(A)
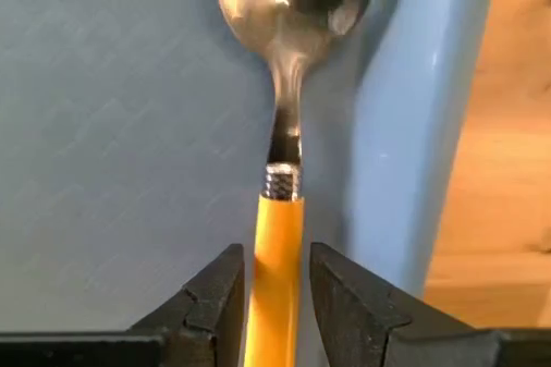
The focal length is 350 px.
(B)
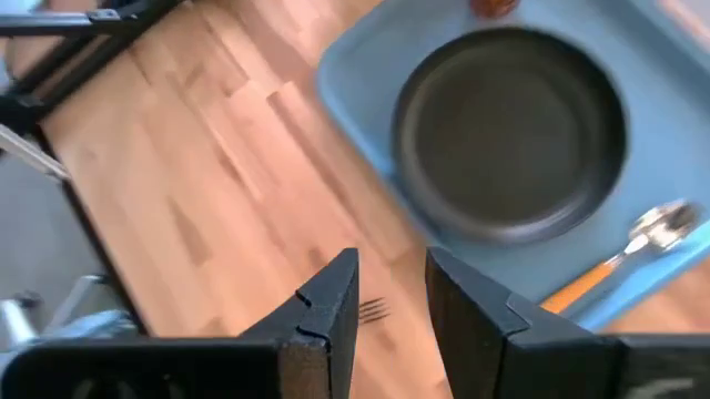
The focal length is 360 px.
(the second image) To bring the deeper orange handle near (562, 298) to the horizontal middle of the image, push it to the left.
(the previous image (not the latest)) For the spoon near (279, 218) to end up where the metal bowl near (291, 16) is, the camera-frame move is 2 mm right, 51 mm up and 13 mm back.
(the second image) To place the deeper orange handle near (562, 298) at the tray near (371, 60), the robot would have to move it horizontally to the left in the image.
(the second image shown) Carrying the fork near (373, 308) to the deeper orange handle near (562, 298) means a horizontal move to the right in the frame.
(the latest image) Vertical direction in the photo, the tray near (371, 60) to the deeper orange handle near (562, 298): down.
